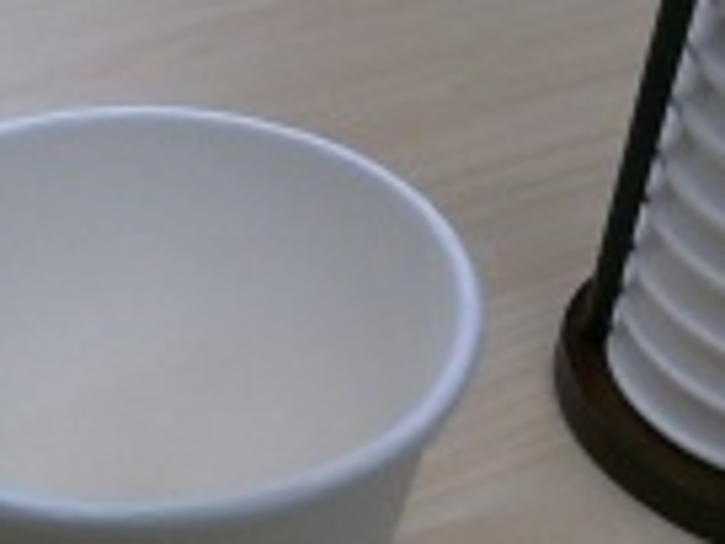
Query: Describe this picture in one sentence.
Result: A close, slightly blurry view shows an open white cup on a pale wood-grain surface, with a stack of ribbed white items in a dark holder beside it.
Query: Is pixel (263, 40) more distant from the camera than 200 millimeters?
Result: Yes.
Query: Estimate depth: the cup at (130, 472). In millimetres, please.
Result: I'd say 202 millimeters.
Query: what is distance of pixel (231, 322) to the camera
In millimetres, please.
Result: Maybe 194 millimeters.
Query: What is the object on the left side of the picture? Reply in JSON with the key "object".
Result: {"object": "white cup"}
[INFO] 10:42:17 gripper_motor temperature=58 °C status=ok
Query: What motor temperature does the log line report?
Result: 58 °C
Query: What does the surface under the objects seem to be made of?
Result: It seems to be made of light wood or a wood-look material.
